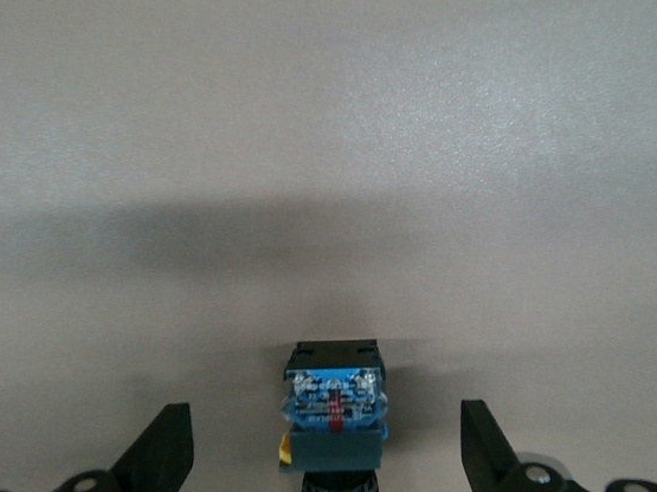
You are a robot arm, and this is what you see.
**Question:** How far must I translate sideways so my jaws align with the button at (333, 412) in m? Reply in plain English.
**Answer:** The side-to-side move that centers the gripper on the button at (333, 412) is 0.003 metres to the right.

